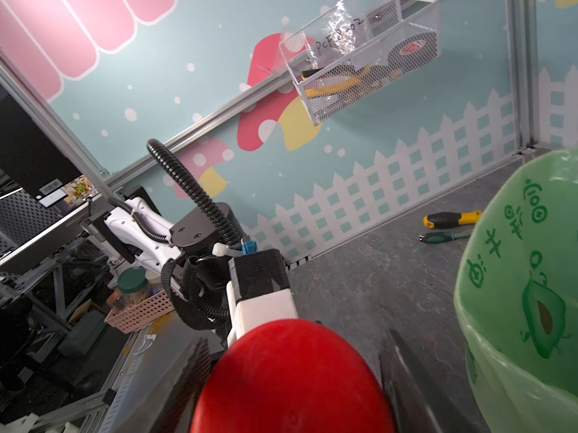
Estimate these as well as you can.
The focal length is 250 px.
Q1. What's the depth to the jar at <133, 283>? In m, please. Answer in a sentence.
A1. The jar at <133, 283> is at a depth of 0.750 m.

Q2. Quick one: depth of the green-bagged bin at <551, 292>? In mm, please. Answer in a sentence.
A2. The camera sees the green-bagged bin at <551, 292> at a depth of 222 mm.

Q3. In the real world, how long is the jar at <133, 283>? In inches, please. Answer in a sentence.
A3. In real life, the jar at <133, 283> is about 4.2 in long.

